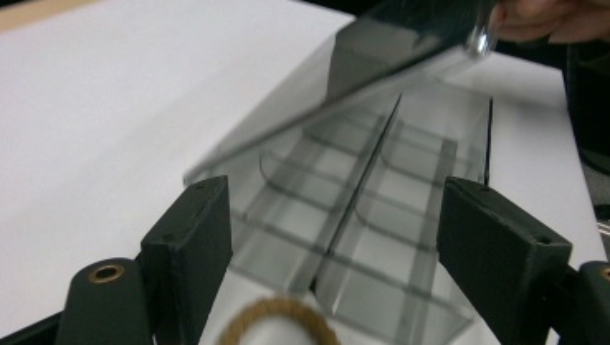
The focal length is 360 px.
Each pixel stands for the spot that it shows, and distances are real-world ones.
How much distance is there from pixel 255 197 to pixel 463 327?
0.415ft

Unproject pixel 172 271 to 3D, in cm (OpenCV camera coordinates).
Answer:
(-2.5, 1.9, 6.7)

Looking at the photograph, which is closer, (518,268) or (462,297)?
(518,268)

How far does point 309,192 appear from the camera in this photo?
0.22 m

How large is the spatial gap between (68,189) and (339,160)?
0.16 meters

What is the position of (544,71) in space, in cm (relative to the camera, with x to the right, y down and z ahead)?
(27.0, -11.4, 40.3)

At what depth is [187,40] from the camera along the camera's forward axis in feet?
1.16

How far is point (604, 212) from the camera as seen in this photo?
1.10m

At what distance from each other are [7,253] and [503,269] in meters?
0.21

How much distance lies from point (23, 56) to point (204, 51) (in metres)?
0.15

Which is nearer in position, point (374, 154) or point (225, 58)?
point (374, 154)

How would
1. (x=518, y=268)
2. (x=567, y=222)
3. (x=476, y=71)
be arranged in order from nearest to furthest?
(x=518, y=268) → (x=567, y=222) → (x=476, y=71)

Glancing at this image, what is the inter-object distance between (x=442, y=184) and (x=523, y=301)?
0.18m

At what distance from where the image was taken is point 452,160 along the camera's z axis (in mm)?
261

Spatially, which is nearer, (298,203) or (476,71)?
(298,203)

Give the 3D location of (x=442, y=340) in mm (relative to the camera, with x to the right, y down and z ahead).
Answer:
(55, 67, 141)

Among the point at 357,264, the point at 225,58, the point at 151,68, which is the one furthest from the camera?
the point at 225,58

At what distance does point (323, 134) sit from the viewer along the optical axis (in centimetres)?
26.4

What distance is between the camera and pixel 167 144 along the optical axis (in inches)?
9.33

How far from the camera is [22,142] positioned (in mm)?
222

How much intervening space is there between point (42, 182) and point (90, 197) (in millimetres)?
31

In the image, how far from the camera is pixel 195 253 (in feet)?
0.24

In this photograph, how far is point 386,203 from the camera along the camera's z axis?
0.724ft
